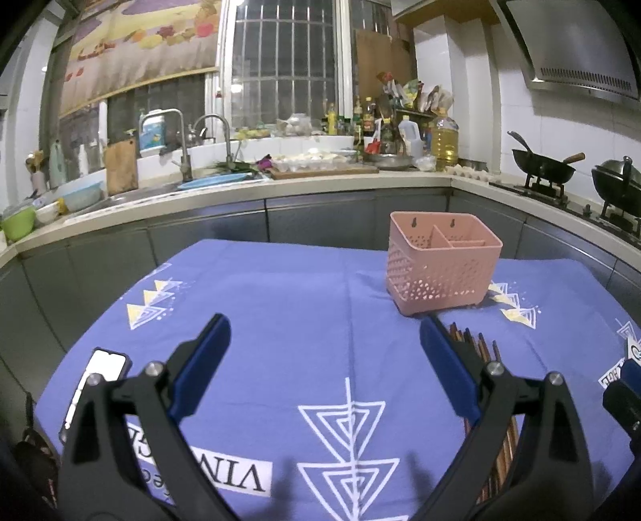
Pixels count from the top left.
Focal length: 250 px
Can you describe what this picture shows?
A kitchen with a curved counter along the windows, and in front of it a table with a blue patterned cloth, a pink basket, a phone and some chopsticks, with dark gripper arms in the foreground.

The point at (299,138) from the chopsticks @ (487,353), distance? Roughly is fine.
around 121 cm

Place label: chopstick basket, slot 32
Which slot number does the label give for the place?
The label gives slot 32.

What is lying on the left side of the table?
It is a smartphone.

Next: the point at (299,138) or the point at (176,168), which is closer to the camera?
the point at (176,168)

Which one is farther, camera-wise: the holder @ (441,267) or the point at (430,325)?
the holder @ (441,267)

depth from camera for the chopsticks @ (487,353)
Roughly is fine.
around 24 cm

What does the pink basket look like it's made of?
It looks like it's made of plastic.

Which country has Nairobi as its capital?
Kenya

